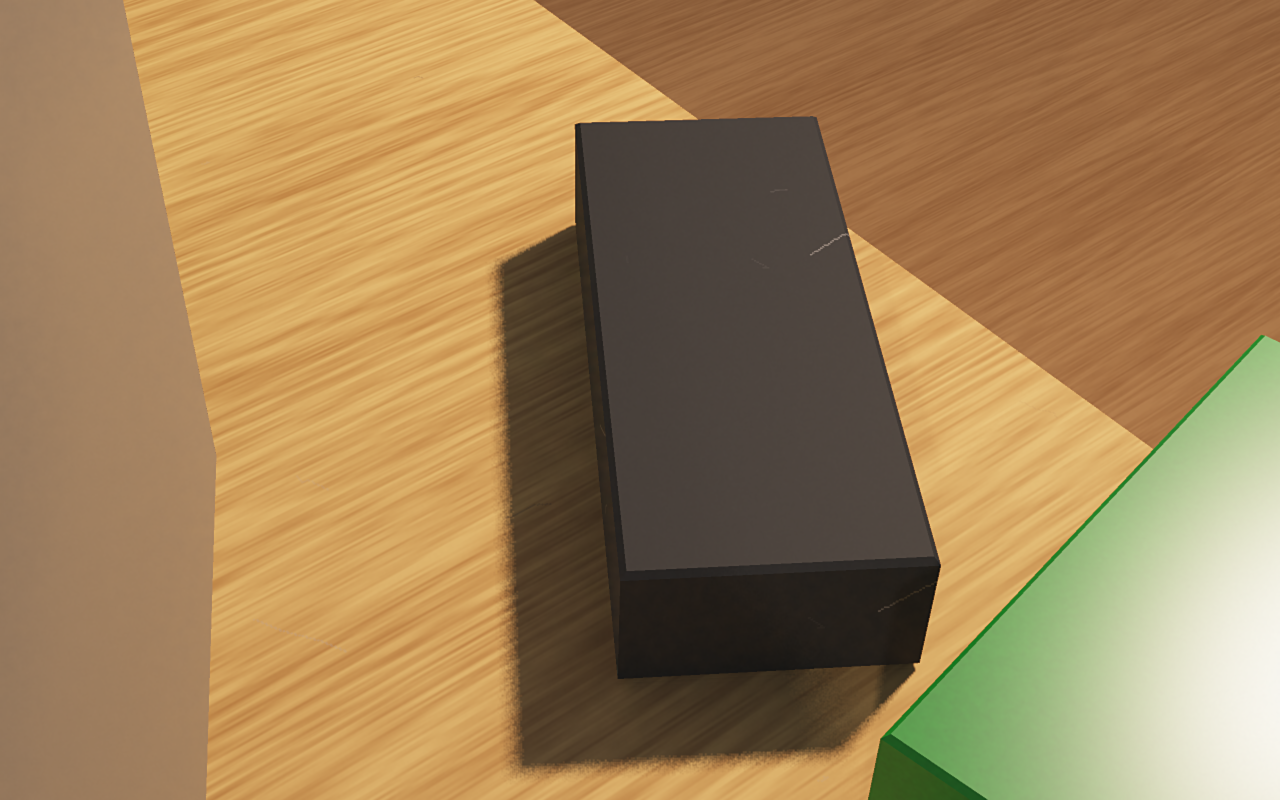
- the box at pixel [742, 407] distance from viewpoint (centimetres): 22.2
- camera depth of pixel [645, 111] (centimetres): 30.6
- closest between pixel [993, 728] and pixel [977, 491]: pixel [993, 728]
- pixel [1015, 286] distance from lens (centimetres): 160.4
